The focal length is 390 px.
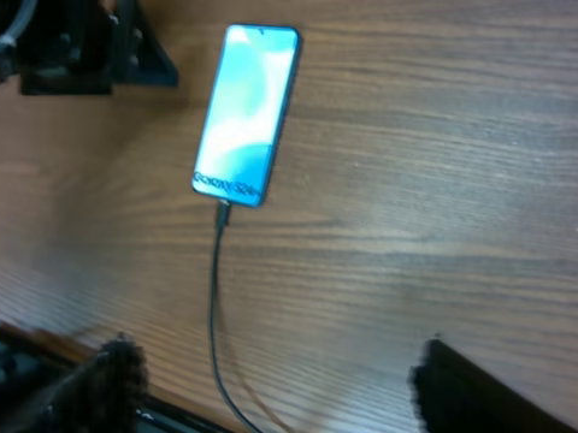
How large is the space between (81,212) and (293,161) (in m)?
0.256

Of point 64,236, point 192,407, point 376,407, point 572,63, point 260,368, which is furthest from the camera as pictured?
point 64,236

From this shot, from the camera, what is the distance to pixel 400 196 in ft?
0.996

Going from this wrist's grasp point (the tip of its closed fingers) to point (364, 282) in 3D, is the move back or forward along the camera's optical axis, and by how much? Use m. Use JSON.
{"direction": "forward", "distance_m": 0.218}

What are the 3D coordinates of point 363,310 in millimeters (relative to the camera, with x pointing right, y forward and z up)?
(59, 313, -75)

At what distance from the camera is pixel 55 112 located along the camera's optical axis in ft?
1.475

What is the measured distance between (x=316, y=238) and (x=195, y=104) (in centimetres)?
17.7

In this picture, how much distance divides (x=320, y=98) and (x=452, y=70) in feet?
0.338

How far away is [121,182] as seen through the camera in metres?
0.409

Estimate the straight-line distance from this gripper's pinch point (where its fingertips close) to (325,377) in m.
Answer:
0.250

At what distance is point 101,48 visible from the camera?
27.5 cm

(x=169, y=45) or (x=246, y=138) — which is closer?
(x=246, y=138)

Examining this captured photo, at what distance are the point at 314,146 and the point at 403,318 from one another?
156mm

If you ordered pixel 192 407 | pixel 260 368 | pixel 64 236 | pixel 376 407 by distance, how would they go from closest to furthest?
pixel 376 407 < pixel 260 368 < pixel 192 407 < pixel 64 236

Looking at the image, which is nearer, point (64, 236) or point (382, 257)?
point (382, 257)

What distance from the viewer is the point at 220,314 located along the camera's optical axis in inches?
14.20

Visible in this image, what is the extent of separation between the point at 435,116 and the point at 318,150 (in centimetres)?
9.5

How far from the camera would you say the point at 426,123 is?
0.297 meters

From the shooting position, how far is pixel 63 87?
289 mm

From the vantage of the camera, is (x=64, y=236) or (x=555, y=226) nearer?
(x=555, y=226)

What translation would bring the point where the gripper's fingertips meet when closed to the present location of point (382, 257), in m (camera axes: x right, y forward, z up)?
(0.074, 0.213, 0.002)

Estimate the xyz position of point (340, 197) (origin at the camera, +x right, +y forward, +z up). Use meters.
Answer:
(0.042, 0.321, 0.015)

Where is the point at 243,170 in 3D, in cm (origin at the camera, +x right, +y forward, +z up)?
(-4.0, 34.6, 4.1)

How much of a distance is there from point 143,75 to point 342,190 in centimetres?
18.2

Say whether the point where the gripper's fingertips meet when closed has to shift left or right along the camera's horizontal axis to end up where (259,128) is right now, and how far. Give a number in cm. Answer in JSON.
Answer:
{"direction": "left", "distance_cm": 2.5}

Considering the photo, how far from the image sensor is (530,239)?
0.270m

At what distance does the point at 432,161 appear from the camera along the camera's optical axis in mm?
295
